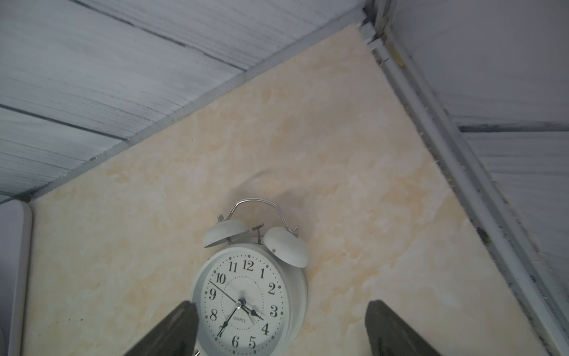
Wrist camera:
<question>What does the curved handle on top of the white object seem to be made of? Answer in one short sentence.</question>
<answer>It seems to be made of metal.</answer>
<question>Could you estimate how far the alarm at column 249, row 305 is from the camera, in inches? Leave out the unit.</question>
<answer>7.2</answer>
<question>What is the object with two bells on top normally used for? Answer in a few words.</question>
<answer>Telling time and waking people up</answer>
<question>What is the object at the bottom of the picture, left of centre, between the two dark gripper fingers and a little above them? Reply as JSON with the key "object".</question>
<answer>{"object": "alarm clock"}</answer>
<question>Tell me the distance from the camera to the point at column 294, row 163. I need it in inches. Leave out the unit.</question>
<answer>9.8</answer>
